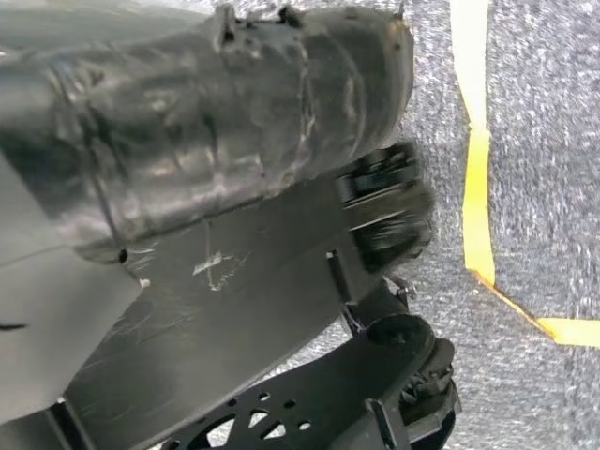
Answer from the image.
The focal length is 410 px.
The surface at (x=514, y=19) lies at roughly 243 mm from the camera.
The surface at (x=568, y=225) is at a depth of 264 mm.
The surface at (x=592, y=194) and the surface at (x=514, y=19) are 117 mm apart.
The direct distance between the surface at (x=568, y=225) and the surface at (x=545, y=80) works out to 92 mm.
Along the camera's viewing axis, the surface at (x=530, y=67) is 247 mm out.
